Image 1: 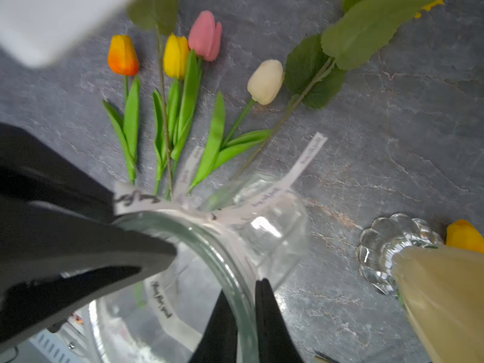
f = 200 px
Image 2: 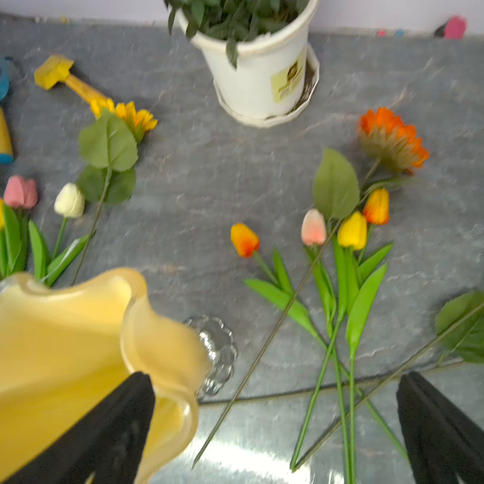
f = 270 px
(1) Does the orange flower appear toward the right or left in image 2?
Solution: right
